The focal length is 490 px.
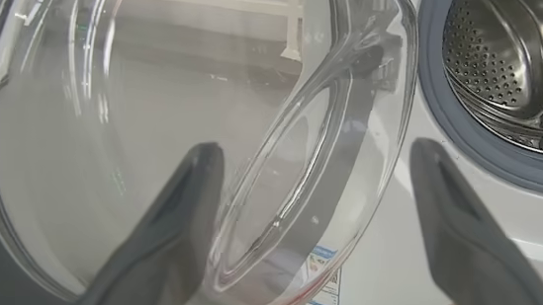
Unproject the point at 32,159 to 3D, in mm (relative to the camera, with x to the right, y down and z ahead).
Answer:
(-103, 2, 220)

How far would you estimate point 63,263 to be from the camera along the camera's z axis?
0.24 meters

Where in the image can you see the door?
(78, 78)

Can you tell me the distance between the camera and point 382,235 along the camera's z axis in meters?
0.62

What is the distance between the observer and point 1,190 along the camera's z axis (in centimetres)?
21.4

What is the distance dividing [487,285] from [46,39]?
197 millimetres

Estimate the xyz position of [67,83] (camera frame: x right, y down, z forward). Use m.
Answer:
(-0.089, -0.031, 0.218)

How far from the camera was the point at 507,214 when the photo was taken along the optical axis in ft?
1.79

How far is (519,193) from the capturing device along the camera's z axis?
1.738 ft

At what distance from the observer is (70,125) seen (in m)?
0.23

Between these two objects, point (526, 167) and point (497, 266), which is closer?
point (497, 266)

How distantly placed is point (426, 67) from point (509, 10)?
1.171 feet

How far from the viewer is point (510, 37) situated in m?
0.76

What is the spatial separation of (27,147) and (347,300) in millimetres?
569

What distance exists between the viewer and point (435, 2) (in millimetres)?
462

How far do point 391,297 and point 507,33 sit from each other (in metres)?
0.46
